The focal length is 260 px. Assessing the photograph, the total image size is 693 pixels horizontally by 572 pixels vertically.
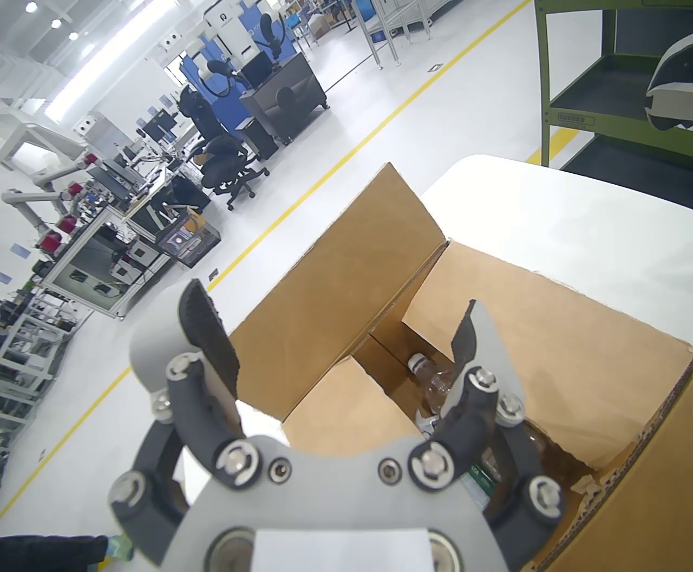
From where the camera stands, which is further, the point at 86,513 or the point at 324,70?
the point at 324,70

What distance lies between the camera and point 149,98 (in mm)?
4075

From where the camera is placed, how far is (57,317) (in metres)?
3.597

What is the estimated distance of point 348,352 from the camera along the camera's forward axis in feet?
1.029

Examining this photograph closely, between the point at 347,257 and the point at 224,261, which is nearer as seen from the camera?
the point at 347,257

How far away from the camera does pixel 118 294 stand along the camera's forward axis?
2.815m

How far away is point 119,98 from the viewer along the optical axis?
3.904 m

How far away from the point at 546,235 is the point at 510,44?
2704 millimetres

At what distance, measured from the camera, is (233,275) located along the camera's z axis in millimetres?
2105

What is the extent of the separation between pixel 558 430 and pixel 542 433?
0.014 metres

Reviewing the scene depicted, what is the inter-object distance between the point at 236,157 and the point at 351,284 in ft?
10.292

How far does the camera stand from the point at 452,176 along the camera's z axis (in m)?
0.598

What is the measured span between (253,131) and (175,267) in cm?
188.6

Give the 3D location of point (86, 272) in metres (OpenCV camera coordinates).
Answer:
(-2.681, -0.169, 2.621)

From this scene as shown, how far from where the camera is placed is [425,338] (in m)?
0.304

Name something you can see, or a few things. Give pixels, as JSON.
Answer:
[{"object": "clear bottle", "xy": [430, 378]}]

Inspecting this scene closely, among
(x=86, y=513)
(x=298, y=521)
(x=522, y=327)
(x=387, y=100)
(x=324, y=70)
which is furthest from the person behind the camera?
(x=324, y=70)

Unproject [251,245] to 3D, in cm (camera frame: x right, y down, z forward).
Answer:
(-73.7, -37.2, 223.4)
